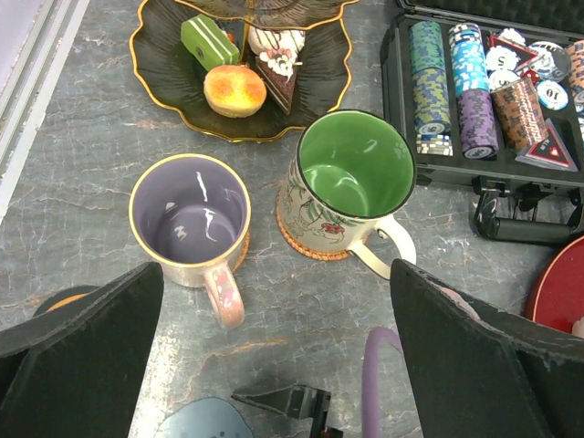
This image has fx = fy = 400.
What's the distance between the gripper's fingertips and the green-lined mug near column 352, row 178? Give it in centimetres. about 29.1 cm
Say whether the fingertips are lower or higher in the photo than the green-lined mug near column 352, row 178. lower
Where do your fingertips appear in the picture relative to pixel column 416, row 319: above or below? above
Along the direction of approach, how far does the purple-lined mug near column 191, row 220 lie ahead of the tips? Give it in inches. about 6.5 in
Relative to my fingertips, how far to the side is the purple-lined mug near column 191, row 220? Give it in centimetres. left 8.4 cm
